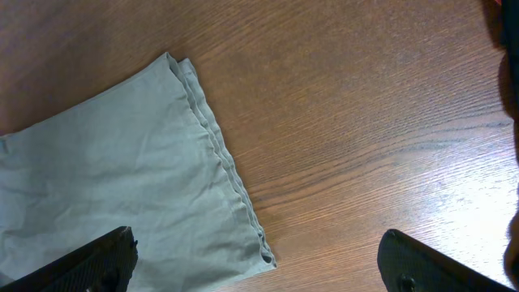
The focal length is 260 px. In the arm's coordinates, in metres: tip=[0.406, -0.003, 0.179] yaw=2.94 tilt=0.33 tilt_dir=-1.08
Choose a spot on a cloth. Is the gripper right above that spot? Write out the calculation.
Cloth: pixel (123, 163)
Going straight down, the gripper lands at: (296, 148)
Error right in the image ≈ -0.211 m
Error up in the image ≈ -0.029 m
Image right, in the arm's axes = (cos(yaw), sin(yaw)) = (cos(2.94), sin(2.94)) = (-0.980, 0.200)
Image up, in the arm's axes = (-sin(yaw), cos(yaw)) = (-0.200, -0.980)
Move = error right × image right + error up × image up = -0.211 × (-0.980, 0.200) + (-0.029) × (-0.200, -0.980) = (0.213, -0.014) m
New position = tip + move = (0.406, -0.003) + (0.213, -0.014) = (0.619, -0.017) m
Distance to move = √(0.213² + (-0.014)²) = 0.213 m
Lined up (within 0.02 m)? 0.213 ≥ 0.02, so no
